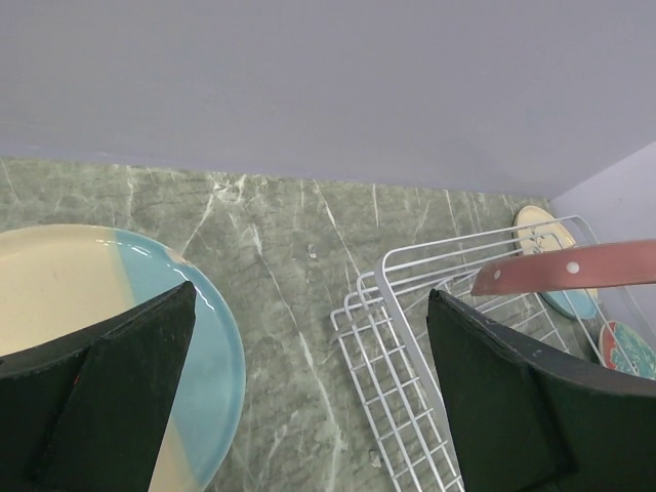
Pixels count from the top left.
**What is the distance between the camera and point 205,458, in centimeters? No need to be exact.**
~26 centimeters.

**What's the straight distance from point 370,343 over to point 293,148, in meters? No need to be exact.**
~0.21 meters.

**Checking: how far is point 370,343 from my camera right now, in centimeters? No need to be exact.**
~39 centimeters.

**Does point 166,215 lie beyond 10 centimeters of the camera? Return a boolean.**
True

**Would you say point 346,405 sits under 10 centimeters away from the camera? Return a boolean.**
False

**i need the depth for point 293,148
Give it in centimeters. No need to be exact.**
~40 centimeters.

